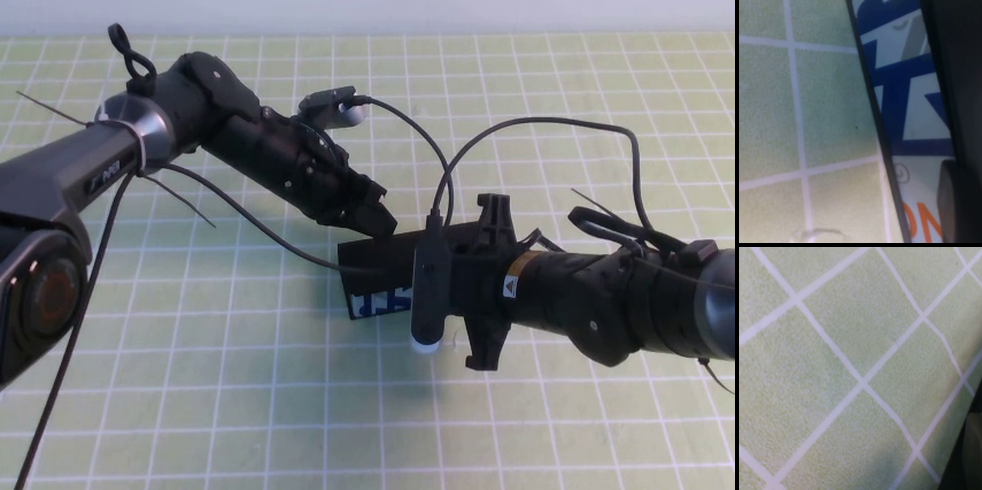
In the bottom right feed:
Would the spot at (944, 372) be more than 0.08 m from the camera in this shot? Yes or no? Yes.
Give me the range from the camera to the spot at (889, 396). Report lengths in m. 0.126 m.
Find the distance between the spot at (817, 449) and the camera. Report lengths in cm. 10.6 cm.
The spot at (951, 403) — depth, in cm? 14.6 cm.
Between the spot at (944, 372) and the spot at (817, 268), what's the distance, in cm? 7.5 cm.
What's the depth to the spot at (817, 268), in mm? 117 mm.
